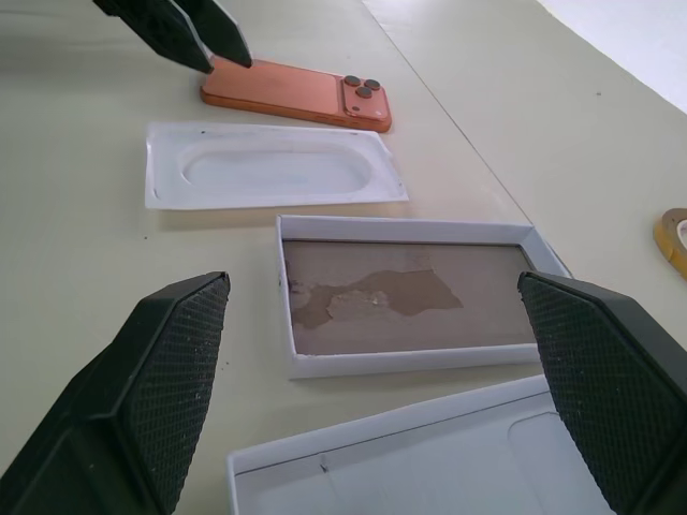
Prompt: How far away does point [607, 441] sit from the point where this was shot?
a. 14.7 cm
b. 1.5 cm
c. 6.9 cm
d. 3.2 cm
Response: c

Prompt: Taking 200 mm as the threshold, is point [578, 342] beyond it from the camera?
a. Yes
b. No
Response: b

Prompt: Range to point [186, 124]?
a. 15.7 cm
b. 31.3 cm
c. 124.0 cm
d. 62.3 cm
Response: b

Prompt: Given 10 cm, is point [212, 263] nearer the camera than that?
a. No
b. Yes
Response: a

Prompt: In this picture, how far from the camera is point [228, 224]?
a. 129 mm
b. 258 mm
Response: b

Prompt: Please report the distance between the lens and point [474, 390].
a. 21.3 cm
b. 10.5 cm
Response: a

